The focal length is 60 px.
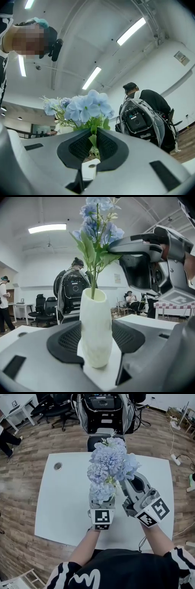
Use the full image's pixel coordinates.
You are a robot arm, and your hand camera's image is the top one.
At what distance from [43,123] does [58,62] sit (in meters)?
6.959

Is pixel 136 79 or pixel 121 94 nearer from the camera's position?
pixel 136 79

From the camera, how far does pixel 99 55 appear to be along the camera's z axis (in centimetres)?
195.0

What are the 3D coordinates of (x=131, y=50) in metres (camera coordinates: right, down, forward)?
(1.355, -1.855, 1.731)

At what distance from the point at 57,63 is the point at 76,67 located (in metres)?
0.774

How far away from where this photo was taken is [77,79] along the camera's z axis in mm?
2681

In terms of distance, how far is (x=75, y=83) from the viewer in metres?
2.859

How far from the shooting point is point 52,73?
2.041 metres

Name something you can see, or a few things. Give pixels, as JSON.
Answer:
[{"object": "flower stems", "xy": [94, 141]}]

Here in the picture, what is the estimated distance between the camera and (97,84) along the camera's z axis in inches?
123.72

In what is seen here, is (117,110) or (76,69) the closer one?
(76,69)

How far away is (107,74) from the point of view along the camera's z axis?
2629 mm

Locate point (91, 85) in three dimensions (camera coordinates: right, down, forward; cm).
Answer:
(-34.5, -64.2, 312.3)

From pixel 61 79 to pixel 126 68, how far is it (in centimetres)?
307.1

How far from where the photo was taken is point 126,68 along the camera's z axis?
2.265 metres

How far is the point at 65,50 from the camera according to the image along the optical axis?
143.7 cm

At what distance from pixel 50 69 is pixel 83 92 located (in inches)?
80.52

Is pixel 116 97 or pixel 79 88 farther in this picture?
pixel 79 88
